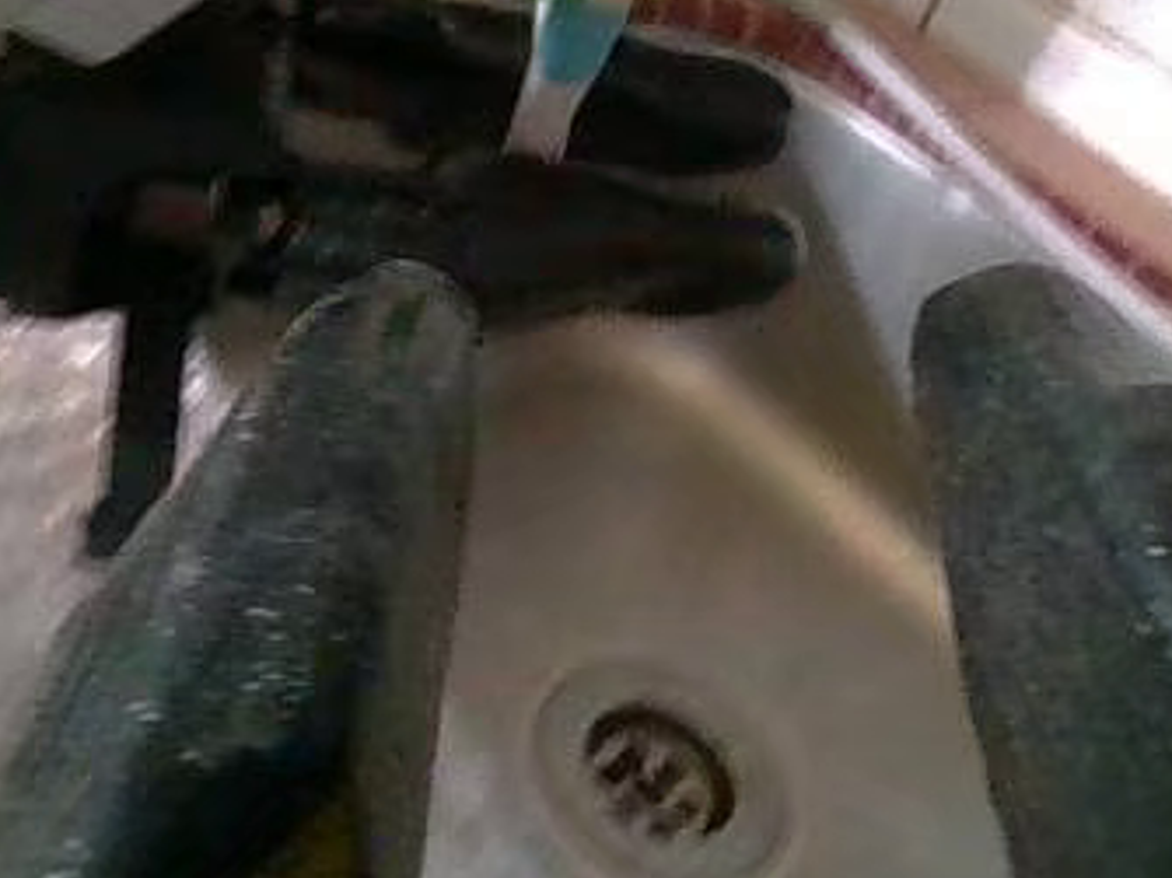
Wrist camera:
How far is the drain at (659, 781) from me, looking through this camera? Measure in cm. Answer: 42.8 cm.
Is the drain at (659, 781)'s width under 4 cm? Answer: Nope.
